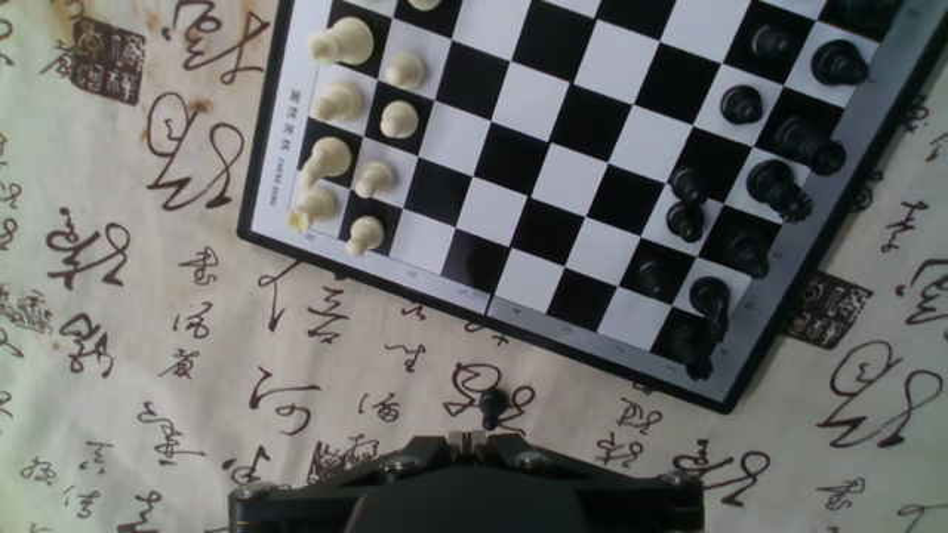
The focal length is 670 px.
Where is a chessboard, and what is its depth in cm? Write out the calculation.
Location: (578, 165)
Edges: (243, 206), (848, 206)
Size in pixels = 848 - 243 = 605 px
Physical size ≈ 23.3 cm
Distance = focal length × physical size / size in pixels = 670 × 23.3 / 605 = 25.8 cm
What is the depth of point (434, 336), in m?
0.302
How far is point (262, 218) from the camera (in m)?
0.277
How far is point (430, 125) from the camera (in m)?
0.252
